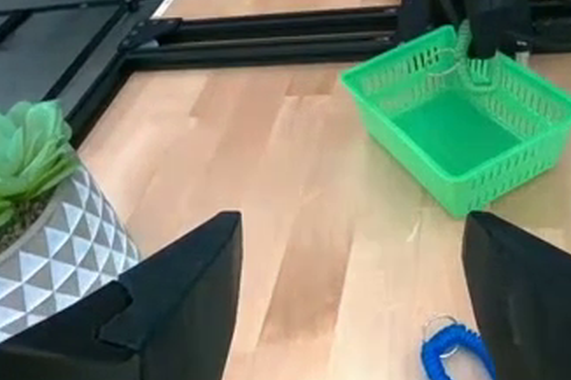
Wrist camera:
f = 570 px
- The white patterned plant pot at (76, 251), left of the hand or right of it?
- Left.
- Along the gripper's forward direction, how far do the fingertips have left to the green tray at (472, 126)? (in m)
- 0.34m.
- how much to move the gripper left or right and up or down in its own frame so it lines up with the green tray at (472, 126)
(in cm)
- Right 13cm, down 9cm.
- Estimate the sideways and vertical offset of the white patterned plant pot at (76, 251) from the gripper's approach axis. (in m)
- Left 0.14m, down 0.11m.
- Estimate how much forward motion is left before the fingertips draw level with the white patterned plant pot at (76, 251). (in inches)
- 7in.
